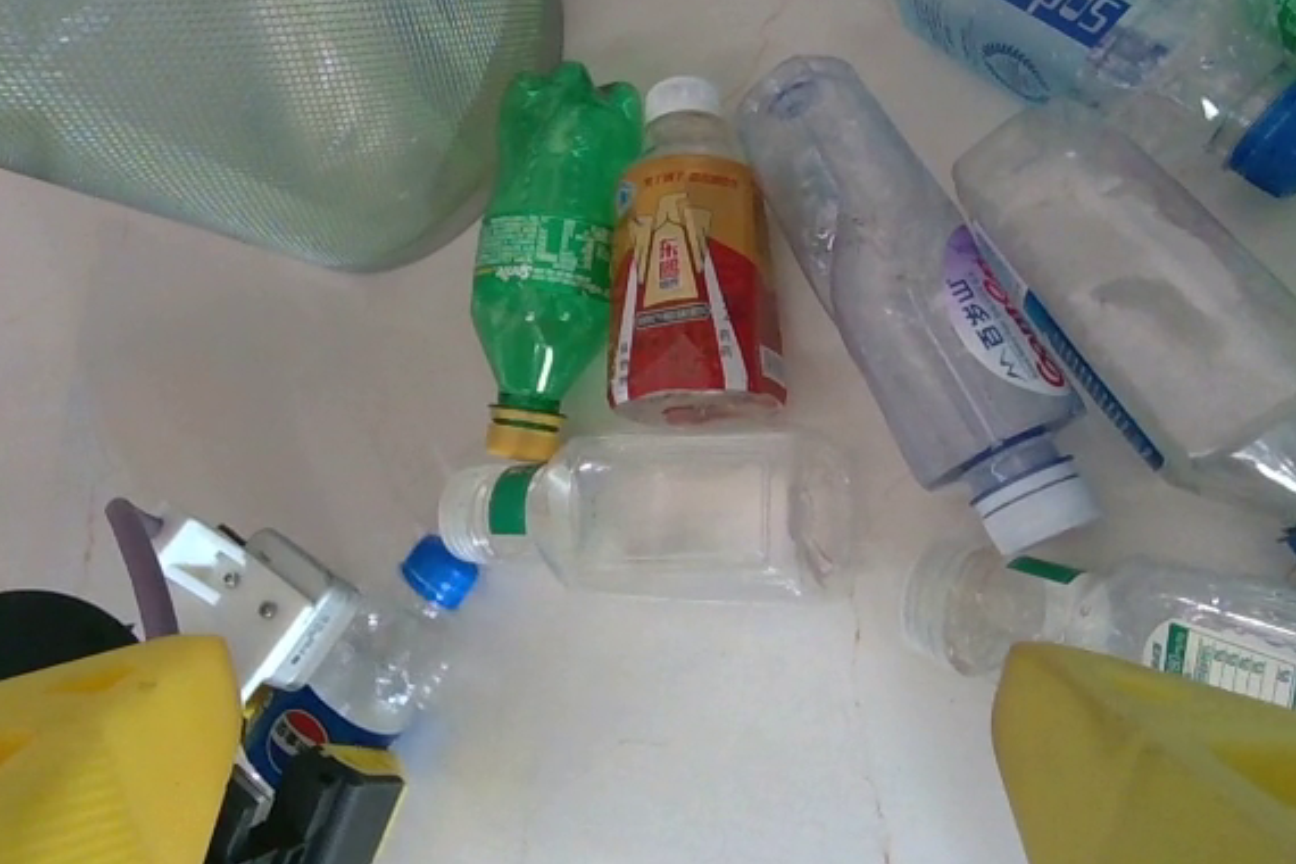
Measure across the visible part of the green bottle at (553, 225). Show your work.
Real size ≈ 16.2 cm
Edges: (514, 460), (581, 65)
Size in the image = sqrt((581 - 514)^2 + (460 - 65)^2) = 401 px
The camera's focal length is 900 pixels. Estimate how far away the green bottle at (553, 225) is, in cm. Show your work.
Depth = focal length * real size / size in the image = 900 * 16.2 / 401 = 36.4 cm
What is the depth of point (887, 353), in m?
0.278
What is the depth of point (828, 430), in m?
0.334
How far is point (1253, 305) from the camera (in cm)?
23.3
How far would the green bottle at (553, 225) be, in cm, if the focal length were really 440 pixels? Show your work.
Depth = focal length * real size / size in the image = 440 * 16.2 / 401 = 17.8 cm
